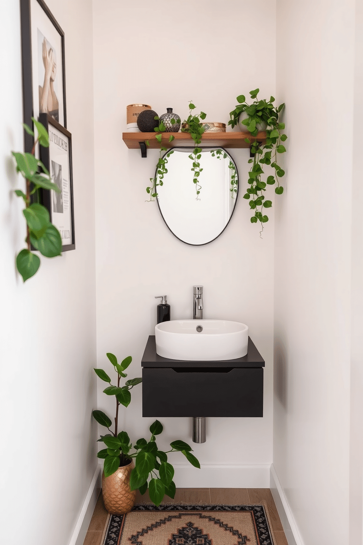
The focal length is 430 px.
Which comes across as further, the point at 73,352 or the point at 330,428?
the point at 73,352

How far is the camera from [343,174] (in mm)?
1253

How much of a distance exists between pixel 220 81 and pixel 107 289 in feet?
3.98

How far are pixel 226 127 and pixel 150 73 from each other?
0.47 m

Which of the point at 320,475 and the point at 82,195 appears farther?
the point at 82,195

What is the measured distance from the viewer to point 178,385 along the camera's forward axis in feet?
6.07

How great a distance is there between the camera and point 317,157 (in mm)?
1499

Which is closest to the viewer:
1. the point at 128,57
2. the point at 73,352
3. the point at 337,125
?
the point at 337,125

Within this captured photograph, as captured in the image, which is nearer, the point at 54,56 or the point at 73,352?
the point at 54,56

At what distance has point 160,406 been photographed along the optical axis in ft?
6.09

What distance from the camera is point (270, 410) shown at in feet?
7.55

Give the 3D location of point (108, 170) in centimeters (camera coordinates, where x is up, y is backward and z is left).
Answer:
(52, -224, 38)

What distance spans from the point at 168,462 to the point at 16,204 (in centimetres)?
171

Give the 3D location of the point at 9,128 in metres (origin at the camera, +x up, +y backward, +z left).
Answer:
(0.36, -1.09, 0.43)

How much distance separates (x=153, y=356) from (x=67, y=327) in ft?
1.43

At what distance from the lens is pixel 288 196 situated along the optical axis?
1932mm

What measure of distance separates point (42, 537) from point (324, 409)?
974 mm

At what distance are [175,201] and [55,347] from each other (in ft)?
3.41

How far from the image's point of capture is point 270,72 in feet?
7.23

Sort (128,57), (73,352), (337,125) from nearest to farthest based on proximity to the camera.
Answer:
(337,125)
(73,352)
(128,57)

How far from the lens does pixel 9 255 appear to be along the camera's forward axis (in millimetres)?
1079

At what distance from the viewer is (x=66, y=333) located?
1.65 meters

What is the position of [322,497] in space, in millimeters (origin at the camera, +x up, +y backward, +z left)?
(-748, -1444, -468)
